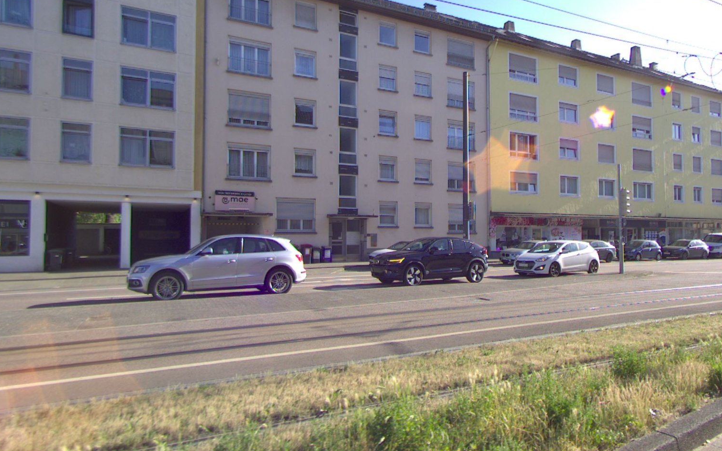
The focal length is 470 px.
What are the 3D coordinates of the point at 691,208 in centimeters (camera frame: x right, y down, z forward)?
(3147, -155, 4267)

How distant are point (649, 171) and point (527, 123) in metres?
14.8

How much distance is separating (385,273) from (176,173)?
513 inches

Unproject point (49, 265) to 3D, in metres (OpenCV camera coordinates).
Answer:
(-12.72, 1.58, 20.42)

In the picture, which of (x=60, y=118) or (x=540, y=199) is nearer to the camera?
(x=60, y=118)

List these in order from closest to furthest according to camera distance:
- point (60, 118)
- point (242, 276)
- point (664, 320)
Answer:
point (664, 320)
point (242, 276)
point (60, 118)

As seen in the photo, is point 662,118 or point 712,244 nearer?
point 712,244

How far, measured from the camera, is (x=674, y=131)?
42069mm

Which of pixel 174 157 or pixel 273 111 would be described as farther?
pixel 273 111

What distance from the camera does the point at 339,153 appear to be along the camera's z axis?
2835 centimetres

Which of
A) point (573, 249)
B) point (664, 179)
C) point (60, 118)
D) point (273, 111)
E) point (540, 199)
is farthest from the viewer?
point (664, 179)

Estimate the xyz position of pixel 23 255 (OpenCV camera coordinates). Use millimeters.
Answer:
(-14793, 1256, 21985)

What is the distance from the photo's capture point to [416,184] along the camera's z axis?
99.3ft

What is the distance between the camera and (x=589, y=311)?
8.22m

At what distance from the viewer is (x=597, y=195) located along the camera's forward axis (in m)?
37.3

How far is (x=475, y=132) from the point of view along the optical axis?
1271 inches

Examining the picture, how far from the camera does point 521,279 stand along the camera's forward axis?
45.5ft

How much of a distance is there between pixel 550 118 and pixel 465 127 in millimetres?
11498

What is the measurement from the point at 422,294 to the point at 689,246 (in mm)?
34440

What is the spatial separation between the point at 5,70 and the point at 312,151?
46.4ft

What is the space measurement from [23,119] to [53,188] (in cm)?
308

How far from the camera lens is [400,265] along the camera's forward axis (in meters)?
15.2

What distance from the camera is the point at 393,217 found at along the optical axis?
97.3ft
